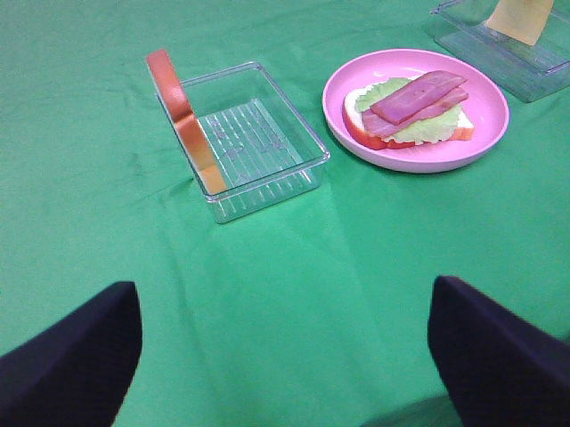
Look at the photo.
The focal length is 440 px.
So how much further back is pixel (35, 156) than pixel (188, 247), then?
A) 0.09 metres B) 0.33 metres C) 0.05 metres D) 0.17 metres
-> A)
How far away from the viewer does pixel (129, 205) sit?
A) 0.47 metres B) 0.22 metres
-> A)
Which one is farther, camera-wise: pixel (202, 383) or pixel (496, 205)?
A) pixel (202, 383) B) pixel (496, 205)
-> B)
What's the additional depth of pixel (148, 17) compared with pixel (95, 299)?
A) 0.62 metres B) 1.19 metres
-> A)
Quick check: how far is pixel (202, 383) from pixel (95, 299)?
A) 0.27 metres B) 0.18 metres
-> A)
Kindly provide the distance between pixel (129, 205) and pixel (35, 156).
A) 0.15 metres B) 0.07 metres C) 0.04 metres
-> A)
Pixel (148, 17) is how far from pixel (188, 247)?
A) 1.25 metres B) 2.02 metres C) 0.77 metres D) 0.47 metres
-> D)
